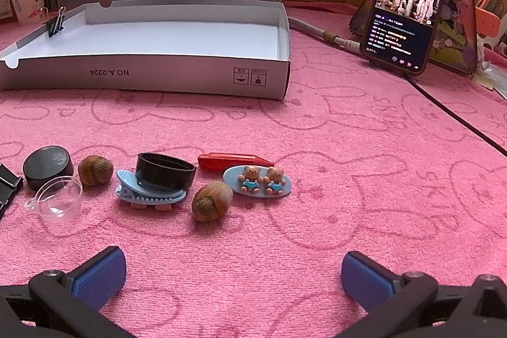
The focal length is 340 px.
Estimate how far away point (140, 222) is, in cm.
17.8
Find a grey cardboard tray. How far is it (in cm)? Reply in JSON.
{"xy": [157, 40], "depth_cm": 38.9}
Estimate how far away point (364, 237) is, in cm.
17.4
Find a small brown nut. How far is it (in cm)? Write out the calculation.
Pixel: (211, 203)
Edges: (201, 221), (221, 181)
Apparent size = √((221 − 201)² + (221 − 181)²) = 45 px
Actual size ≈ 2.3 cm
Distance from the camera = focal length × actual size / apparent size = 340 × 2.3 / 45 = 17.4 cm
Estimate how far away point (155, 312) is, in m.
0.139
